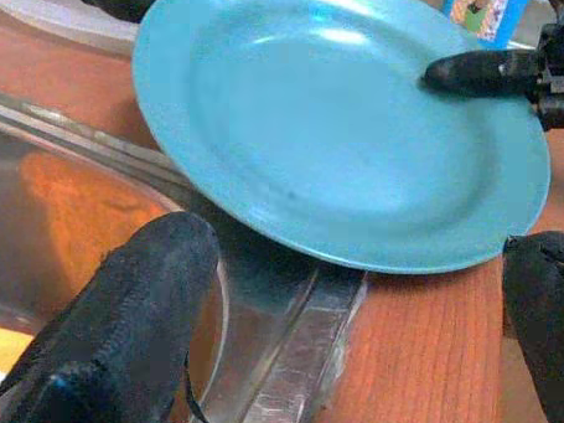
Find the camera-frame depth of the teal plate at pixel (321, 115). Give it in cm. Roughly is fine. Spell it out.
Twenty-eight centimetres
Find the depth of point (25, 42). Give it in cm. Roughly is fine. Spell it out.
Thirty-nine centimetres
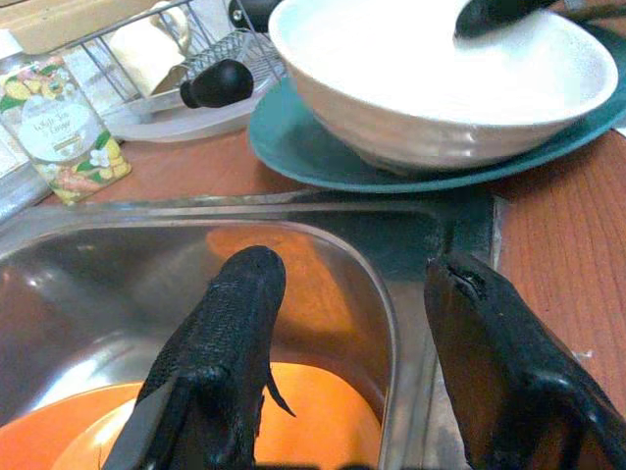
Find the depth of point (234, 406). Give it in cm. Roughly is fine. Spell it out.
Six centimetres
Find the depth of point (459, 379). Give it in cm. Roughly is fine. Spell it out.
Eight centimetres
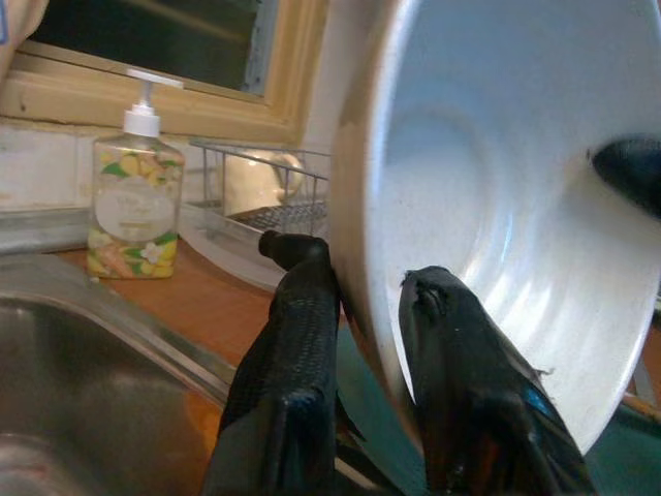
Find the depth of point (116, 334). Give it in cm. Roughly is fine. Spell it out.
Thirty centimetres
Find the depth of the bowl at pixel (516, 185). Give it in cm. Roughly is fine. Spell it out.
Sixteen centimetres
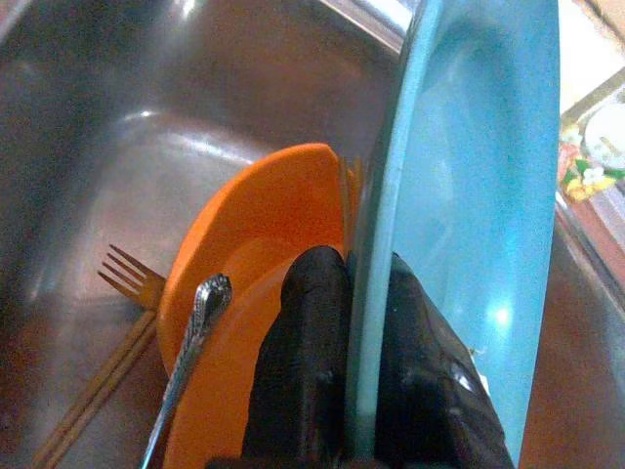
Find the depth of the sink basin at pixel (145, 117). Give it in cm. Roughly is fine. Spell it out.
Twenty-five centimetres
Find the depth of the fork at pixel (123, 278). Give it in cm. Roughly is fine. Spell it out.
Twenty centimetres
